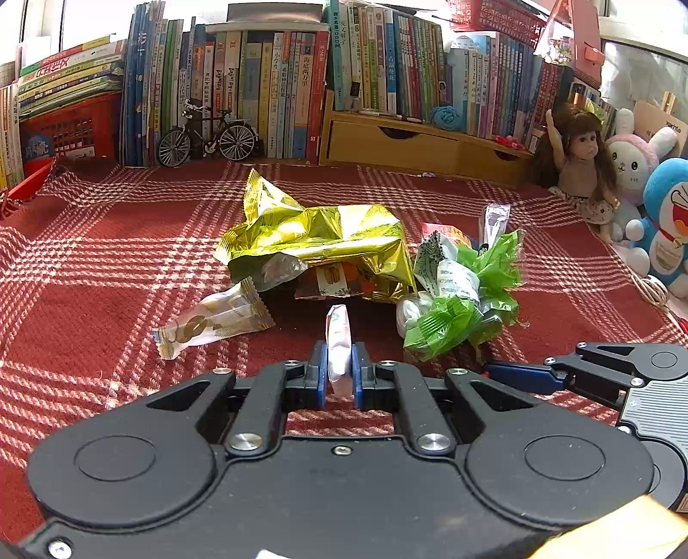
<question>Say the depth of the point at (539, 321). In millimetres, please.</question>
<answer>246 millimetres</answer>
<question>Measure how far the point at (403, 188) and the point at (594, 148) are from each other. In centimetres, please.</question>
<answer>40.2 centimetres</answer>
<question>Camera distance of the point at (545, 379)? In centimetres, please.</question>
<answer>15.1 centimetres</answer>
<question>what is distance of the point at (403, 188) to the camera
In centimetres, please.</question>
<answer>45.1 centimetres</answer>
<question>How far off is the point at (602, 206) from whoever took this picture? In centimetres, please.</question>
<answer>46.9 centimetres</answer>
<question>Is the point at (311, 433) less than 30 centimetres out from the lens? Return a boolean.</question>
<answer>true</answer>
